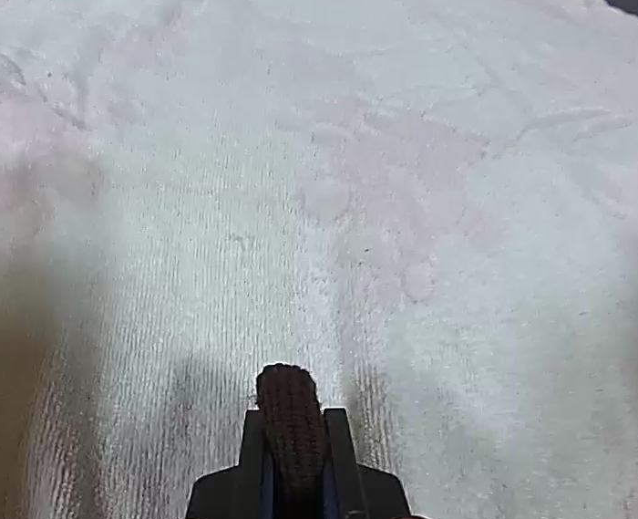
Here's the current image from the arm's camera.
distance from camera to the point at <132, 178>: 21 cm
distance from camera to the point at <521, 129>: 29 cm
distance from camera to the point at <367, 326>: 19 cm
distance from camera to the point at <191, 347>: 17 cm
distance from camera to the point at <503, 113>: 30 cm
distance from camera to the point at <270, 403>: 11 cm
